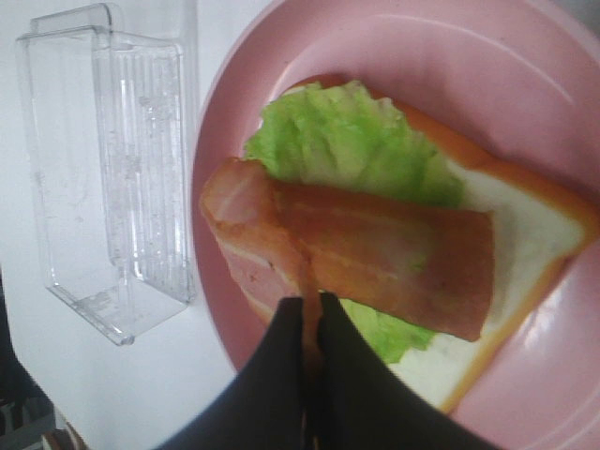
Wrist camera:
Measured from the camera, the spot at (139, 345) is 39.0 cm away.
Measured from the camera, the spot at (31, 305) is 57.7 cm away.
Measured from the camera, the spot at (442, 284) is 14.9 cm away.
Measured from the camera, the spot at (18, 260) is 58.2 cm away.
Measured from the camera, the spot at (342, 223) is 17.0 cm away.
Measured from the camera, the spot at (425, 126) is 15.6 cm away.
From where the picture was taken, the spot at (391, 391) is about 7.5 cm away.
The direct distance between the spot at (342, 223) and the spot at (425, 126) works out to 4.4 cm.
